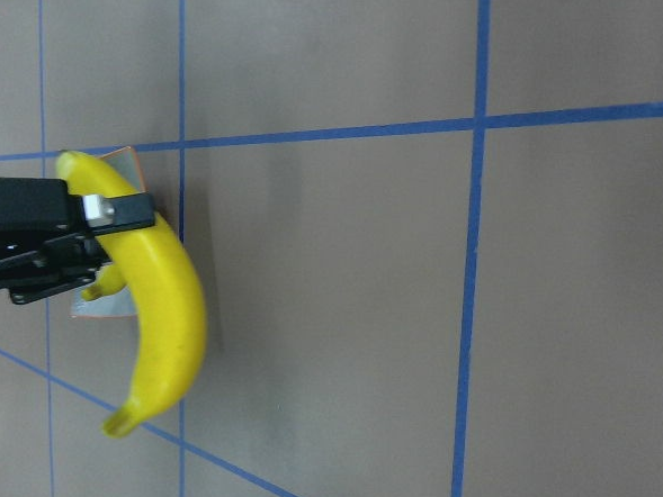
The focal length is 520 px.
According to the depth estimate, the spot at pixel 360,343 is 20 inches from the camera.
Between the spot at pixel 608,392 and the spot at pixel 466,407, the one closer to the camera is the spot at pixel 608,392.
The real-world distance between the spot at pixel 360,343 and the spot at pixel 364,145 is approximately 7 inches.
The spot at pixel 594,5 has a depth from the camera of 14 inches.
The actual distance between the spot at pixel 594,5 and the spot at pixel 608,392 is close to 11 inches.
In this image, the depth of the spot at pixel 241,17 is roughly 23 inches.
